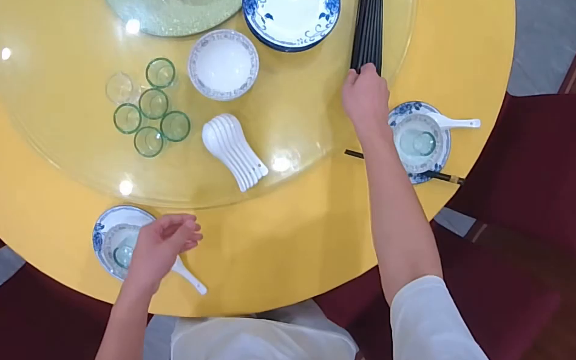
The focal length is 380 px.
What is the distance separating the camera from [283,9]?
1.884ft

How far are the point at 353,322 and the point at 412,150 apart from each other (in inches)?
26.86

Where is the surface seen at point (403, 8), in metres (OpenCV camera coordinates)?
(0.236, -0.333, 0.669)

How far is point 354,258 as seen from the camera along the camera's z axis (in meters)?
0.754

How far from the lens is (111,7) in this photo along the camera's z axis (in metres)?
0.607

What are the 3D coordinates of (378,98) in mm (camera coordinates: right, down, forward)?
(135, -117, 534)

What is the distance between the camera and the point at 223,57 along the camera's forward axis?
55.7 centimetres

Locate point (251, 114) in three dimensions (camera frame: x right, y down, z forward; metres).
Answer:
(-0.066, -0.117, 0.668)

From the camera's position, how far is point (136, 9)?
61.2 centimetres

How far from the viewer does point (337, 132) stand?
695mm

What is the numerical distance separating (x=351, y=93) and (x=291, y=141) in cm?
17.4

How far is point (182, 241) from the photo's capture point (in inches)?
20.41

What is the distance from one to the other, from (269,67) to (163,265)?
0.394m

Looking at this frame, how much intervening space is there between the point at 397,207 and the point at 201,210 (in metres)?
0.375

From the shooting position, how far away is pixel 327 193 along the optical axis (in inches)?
27.93

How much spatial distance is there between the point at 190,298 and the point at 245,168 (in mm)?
301

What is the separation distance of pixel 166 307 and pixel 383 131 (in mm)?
566

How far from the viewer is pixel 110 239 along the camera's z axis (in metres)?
0.647
